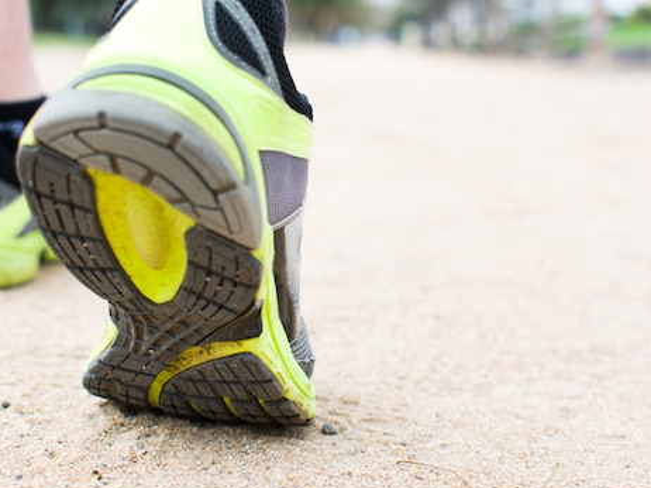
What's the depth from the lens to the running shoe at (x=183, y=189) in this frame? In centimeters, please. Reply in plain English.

About 46.0 cm.

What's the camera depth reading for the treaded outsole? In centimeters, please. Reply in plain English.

Somewhere near 48.4 cm.

